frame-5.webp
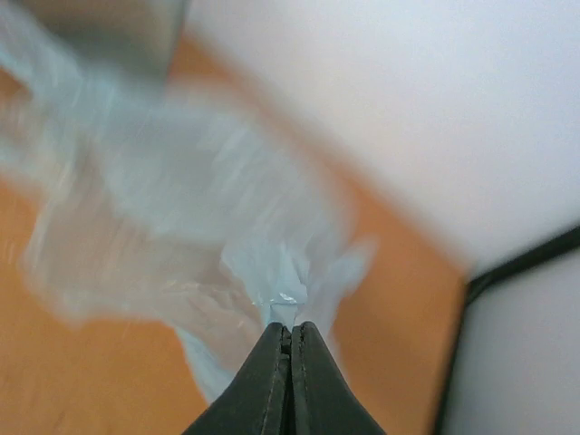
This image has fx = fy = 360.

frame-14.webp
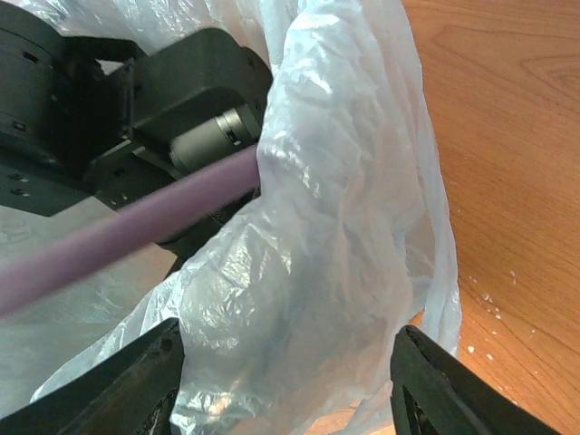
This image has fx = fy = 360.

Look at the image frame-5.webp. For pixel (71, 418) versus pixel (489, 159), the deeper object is pixel (489, 159).
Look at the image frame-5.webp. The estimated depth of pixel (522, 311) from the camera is 58.6cm.
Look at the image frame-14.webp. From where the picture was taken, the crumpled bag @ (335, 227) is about 10.9cm away.
